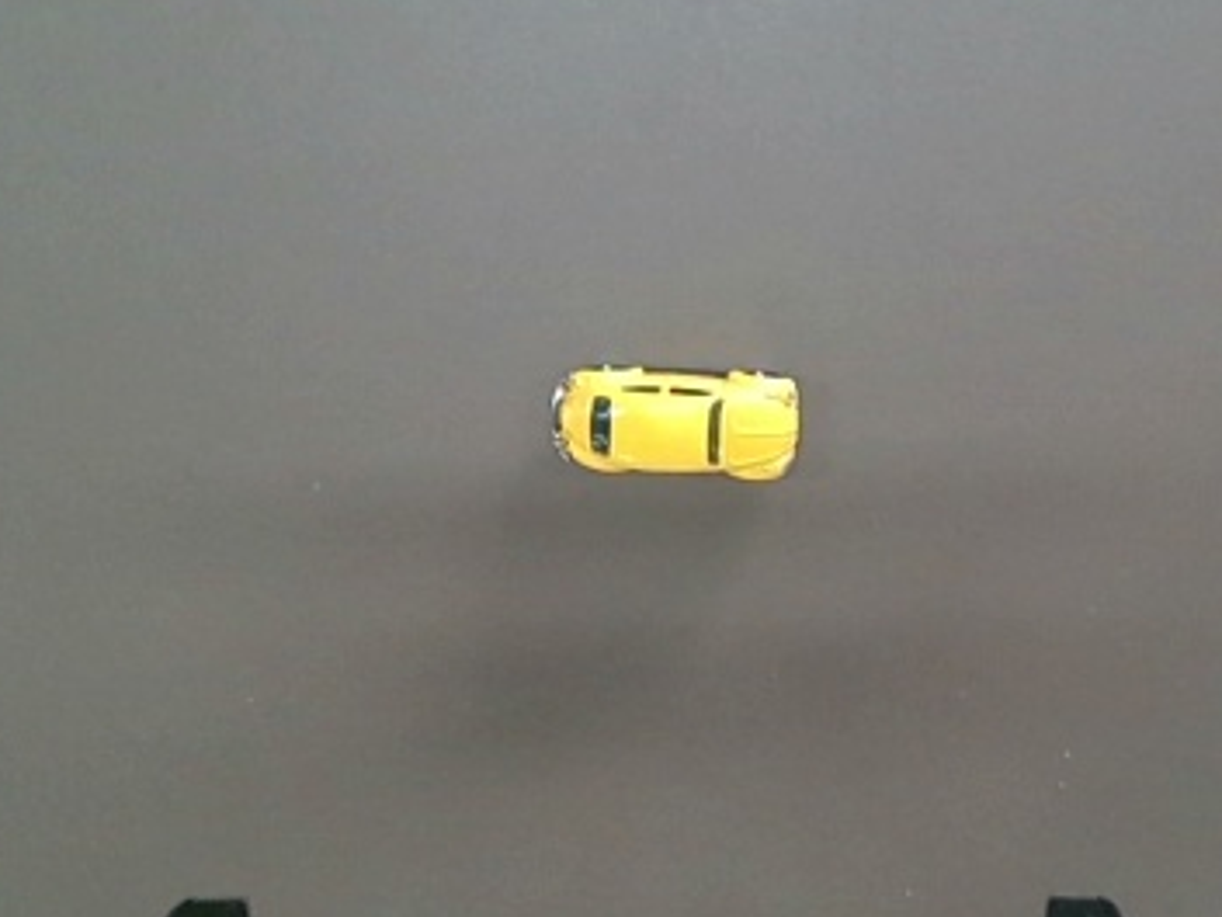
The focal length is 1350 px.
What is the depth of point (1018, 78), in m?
0.59
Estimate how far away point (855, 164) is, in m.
0.60
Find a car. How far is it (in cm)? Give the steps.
Position in the image: (675, 422)
Edge pixels: (553, 418), (799, 427)
Size in pixels = sqrt((799 - 553)**2 + (427 - 418)**2) = 246 px
Physical size ~ 10.9 cm
Distance from the camera = focal length * physical size / size in pixels = 1350 * 10.9 / 246 = 59.8 cm
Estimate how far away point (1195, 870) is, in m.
0.67
